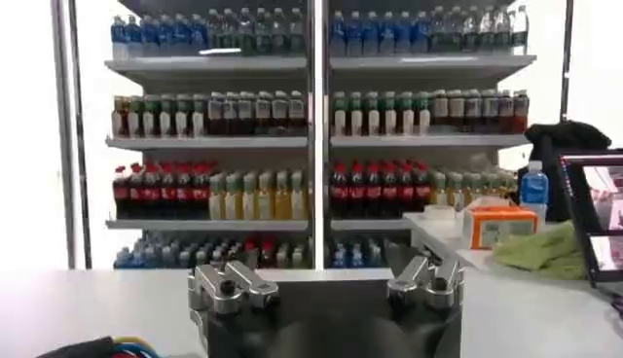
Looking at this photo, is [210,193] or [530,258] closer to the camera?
[530,258]

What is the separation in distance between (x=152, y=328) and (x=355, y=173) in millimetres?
1068

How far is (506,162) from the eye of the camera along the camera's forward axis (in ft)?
5.50

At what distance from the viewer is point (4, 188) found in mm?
2066

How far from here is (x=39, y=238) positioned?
2.09 metres

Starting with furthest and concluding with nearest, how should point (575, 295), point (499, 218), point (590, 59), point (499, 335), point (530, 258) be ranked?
point (590, 59)
point (499, 218)
point (530, 258)
point (575, 295)
point (499, 335)

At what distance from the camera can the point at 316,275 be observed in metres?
0.61

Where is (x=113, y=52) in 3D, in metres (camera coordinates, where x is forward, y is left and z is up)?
(1.445, 0.914, 0.603)

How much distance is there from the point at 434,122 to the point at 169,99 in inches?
46.34

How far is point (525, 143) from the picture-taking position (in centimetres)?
134.6

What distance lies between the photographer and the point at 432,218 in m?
1.09

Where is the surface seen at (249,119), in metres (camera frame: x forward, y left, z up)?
(1.415, 0.288, 0.290)

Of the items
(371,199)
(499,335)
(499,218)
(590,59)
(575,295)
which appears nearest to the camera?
(499,335)

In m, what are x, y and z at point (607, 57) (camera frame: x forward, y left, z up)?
(1.810, -1.656, 0.721)

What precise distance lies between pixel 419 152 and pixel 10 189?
100.32 inches

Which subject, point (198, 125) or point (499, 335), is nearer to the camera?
point (499, 335)

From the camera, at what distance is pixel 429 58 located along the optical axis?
4.468ft

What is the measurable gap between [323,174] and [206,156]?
0.74 metres

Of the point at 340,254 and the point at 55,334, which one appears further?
the point at 340,254

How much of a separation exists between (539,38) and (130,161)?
8.163 ft

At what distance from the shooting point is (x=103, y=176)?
2.02 meters

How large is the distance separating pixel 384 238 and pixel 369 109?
608 mm

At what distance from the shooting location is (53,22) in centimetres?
194.1
